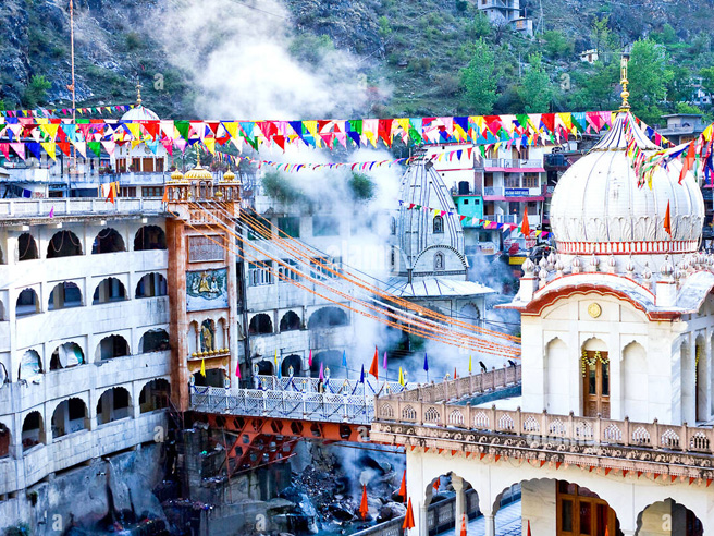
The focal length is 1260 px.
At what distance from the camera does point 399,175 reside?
225 feet

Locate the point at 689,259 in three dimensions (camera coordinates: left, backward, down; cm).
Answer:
(-790, -2989, -19)

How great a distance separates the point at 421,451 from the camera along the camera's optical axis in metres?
30.7

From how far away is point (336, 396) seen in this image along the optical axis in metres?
42.5

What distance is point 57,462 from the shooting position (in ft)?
143

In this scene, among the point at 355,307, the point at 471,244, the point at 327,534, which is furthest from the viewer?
the point at 471,244

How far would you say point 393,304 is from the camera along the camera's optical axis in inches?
2331

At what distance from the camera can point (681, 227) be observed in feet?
98.7

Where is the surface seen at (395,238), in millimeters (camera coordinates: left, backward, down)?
(-1902, -61961, -1473)

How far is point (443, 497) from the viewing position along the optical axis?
1728 inches

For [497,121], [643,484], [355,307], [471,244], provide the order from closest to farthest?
1. [643,484]
2. [497,121]
3. [355,307]
4. [471,244]

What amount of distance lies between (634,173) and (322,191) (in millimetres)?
33545

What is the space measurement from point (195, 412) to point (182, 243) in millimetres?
6473

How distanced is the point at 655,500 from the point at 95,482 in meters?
23.7

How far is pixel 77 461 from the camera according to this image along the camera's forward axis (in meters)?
44.5

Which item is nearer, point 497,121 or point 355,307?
point 497,121

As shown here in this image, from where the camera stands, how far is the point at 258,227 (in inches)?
2212

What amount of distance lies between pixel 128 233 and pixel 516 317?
82.3ft

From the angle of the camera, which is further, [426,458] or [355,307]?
[355,307]

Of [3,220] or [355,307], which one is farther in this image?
[355,307]

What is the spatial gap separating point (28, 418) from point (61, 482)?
2986 mm

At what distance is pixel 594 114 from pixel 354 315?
24.2m

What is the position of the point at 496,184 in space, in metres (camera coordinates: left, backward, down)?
(-8.34, -75.03, -4.96)
